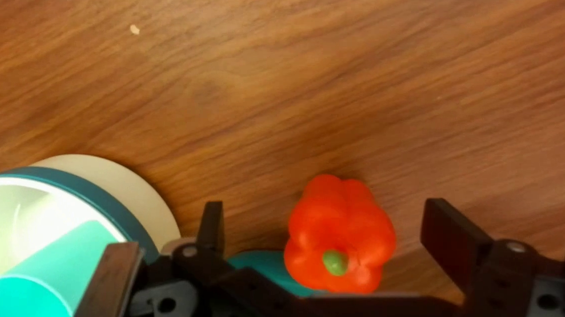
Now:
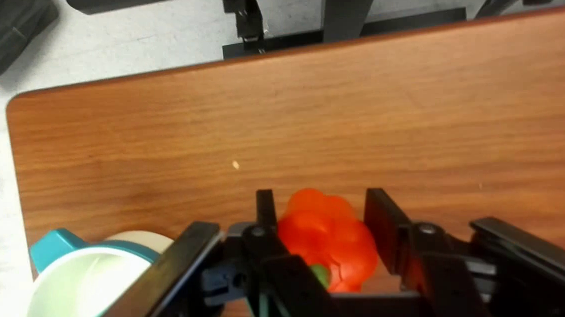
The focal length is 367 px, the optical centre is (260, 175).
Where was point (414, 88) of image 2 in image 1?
out of view
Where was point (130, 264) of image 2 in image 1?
[62, 203]
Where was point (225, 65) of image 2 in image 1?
out of view
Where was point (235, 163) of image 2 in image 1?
[133, 28]
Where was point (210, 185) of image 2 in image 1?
[113, 71]
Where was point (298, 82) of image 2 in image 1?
out of view
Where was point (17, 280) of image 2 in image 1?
hidden
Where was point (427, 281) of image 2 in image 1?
on the gripper
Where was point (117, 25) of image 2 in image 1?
out of view
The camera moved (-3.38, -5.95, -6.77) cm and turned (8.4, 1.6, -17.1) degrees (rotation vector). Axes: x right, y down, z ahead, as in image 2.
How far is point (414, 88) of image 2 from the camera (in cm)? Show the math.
Match in image 1: out of view, so can't triangulate
Depth ≈ 25.1 cm
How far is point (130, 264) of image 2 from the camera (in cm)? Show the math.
Match in image 1: (62, 203)
Lens distortion: small
Without the rotation = (62, 203) rotated by (-8.4, -1.6, 17.1) degrees = (39, 195)
Shift in x = 39 - 130 = -91 px
Pixels from centre = 39 - 260 = -221 px
Depth = (focal length × move right - pixels from centre × move ahead) / shift = (367 × (-3.38) - (-221) × (-6.77)) / (-91) = (-1240.46 - 1496.17) / (-91) = -2736.63 / (-91) = 30.1 cm
